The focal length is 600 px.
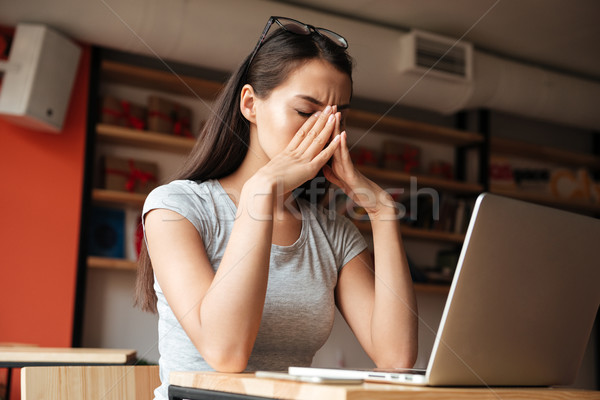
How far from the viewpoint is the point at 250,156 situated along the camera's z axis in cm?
139

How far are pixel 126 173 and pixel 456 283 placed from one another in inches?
119

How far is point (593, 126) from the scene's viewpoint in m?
4.72

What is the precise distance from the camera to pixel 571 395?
83 centimetres

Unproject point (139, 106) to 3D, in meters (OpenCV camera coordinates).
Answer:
(-0.95, -0.56, 3.57)

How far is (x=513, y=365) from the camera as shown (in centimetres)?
82

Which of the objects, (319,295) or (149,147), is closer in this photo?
(319,295)

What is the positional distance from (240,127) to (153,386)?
1.99 feet

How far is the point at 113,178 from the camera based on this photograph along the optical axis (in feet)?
11.2

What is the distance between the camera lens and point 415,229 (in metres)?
4.18

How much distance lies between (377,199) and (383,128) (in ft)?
10.4

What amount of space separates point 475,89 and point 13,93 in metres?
2.85

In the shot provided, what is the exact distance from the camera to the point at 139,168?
3537 mm

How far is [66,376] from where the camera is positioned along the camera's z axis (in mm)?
1086

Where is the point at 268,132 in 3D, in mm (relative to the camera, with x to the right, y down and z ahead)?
(-68, -145, 1289)

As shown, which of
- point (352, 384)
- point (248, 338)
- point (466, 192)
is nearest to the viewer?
point (352, 384)

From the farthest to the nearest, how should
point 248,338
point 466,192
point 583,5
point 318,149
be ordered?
point 466,192, point 583,5, point 318,149, point 248,338

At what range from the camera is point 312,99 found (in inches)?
49.4

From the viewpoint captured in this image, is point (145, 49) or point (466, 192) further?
point (466, 192)

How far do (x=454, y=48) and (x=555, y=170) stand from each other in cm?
167

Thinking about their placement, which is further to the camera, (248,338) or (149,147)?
(149,147)

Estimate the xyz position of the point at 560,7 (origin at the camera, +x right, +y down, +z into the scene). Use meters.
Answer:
(1.62, -1.19, 3.72)

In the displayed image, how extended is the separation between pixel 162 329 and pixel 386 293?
445 mm
